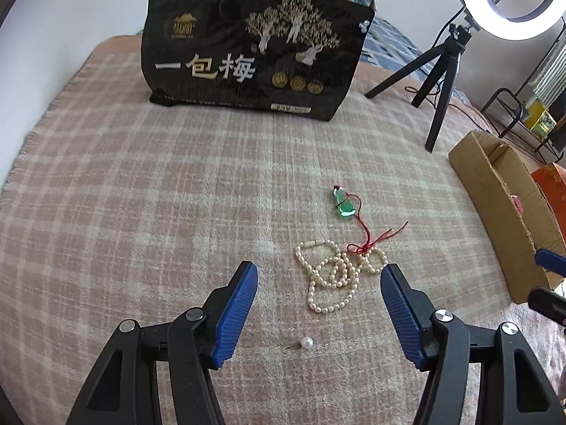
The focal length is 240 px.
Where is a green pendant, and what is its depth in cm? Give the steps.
Pixel: (346, 207)
Endpoints: (334, 189), (351, 216)
Size in pixels = √((351 − 334)² + (216 − 189)²) = 32 px
True size ≈ 3.0 cm
Depth = focal length × true size / size in pixels = 240 × 3.0 / 32 = 22.5 cm
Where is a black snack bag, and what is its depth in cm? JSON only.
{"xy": [242, 43], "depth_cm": 20.0}
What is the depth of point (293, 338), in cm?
15.0
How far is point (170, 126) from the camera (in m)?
0.212
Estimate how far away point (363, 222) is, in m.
0.221
